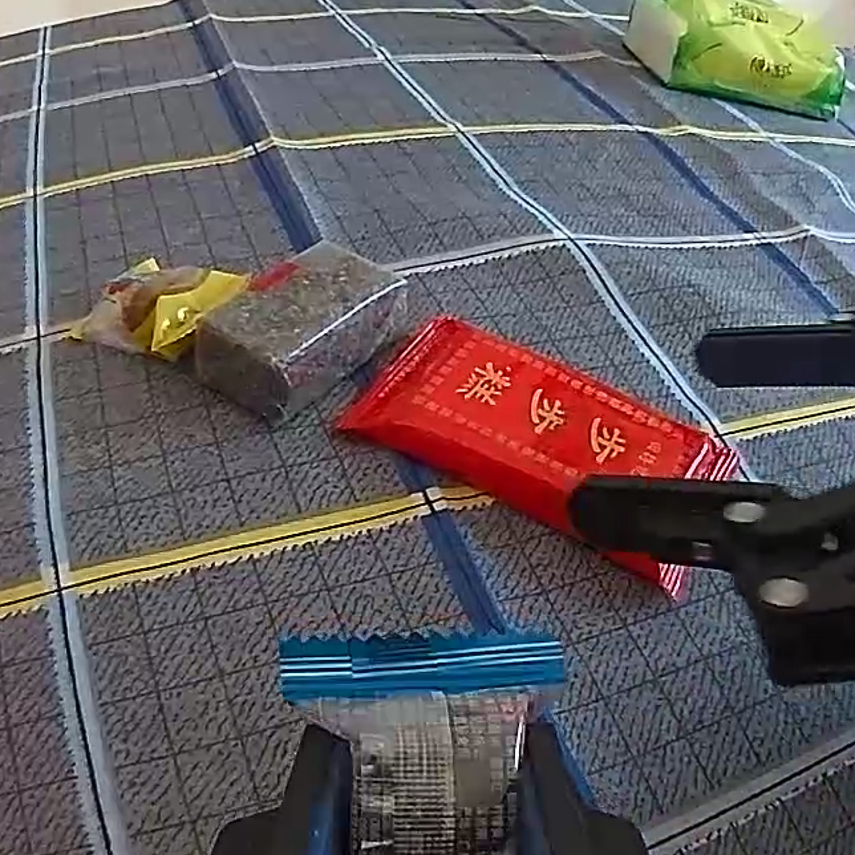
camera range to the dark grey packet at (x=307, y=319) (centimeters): 23.4
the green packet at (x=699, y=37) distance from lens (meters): 0.422
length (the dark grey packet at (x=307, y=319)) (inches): 2.6
